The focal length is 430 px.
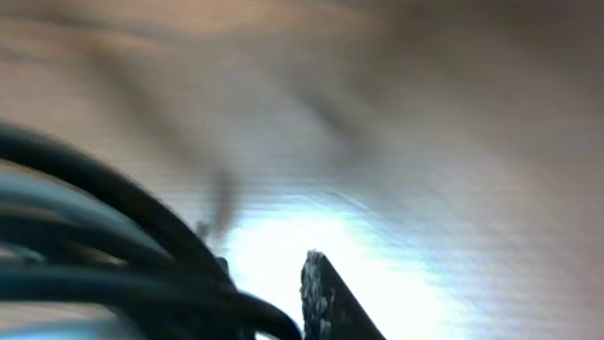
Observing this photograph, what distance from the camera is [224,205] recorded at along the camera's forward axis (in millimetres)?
186

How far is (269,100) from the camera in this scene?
0.17m

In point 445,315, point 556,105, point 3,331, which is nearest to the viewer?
point 556,105

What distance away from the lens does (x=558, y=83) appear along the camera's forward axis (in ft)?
0.50

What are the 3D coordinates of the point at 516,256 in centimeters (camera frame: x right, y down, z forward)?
(7.8, 3.2, 16.8)

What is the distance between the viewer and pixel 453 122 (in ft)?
0.53

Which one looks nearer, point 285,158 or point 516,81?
point 516,81

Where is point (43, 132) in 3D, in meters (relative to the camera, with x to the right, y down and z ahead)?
(-0.127, -0.018, 0.199)

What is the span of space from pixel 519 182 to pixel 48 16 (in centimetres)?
21.0

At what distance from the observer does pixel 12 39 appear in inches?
7.53

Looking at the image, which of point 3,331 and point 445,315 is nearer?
point 445,315

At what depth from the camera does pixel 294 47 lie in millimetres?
168

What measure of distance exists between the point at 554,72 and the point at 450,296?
90 millimetres

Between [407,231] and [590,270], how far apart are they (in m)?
0.06

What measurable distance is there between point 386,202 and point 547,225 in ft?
0.18

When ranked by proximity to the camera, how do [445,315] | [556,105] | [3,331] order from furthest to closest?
[3,331], [445,315], [556,105]

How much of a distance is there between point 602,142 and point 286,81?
4.38 inches

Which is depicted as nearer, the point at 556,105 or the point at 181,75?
the point at 556,105

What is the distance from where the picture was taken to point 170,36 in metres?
0.18

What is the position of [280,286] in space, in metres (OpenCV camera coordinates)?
(-0.010, 0.050, 0.189)

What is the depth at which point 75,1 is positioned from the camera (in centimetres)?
18.1

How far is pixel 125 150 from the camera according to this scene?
0.19 meters

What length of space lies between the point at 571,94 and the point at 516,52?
0.075 feet
